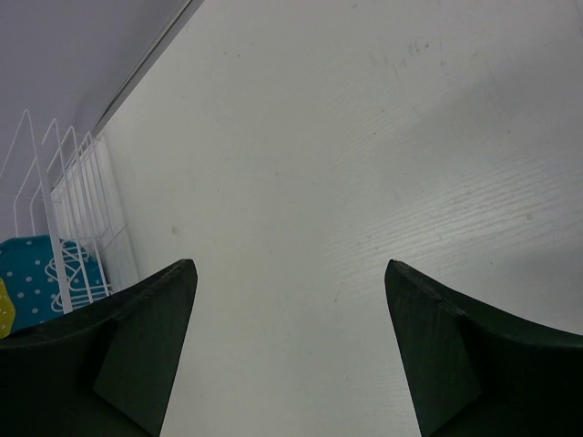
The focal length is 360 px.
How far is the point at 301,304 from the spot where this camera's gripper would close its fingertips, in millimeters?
216

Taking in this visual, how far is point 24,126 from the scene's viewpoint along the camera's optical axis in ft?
2.154

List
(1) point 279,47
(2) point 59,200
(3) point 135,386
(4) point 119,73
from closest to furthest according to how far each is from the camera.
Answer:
(3) point 135,386 < (1) point 279,47 < (4) point 119,73 < (2) point 59,200

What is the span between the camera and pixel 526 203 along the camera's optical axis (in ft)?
0.765

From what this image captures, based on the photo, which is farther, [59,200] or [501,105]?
[59,200]

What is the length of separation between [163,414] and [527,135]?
0.258 metres

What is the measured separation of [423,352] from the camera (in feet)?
0.342

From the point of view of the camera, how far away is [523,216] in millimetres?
234

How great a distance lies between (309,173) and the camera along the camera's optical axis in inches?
13.74

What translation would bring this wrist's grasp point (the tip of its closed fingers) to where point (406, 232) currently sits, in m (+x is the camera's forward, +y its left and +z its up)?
(0.137, -0.094, 0.008)

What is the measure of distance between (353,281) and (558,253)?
15.0 cm

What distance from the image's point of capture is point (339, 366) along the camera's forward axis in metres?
0.325

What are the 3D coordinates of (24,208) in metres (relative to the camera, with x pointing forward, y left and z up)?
(0.844, 0.628, 0.022)

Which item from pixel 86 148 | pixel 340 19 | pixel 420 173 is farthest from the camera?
pixel 86 148

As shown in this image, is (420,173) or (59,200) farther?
(59,200)

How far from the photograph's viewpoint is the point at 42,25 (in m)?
0.477

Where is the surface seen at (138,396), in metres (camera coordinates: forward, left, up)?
(0.095, 0.040, -0.048)

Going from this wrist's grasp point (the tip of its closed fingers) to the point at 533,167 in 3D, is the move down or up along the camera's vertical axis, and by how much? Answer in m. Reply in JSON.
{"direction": "up", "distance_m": 0.053}

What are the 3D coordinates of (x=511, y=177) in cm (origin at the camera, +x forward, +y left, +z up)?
(23.9, -15.0, 2.6)

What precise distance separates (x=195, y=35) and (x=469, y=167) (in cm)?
39.0

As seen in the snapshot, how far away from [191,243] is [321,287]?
0.687 ft

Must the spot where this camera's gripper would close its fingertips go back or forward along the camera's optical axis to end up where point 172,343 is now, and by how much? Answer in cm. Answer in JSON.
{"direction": "back", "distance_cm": 2.8}

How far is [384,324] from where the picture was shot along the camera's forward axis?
29.7 centimetres

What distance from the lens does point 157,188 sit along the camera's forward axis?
1.740 feet

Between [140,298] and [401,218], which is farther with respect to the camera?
[401,218]

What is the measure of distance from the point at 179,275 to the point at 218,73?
14.68 inches

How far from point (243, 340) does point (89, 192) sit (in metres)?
0.466
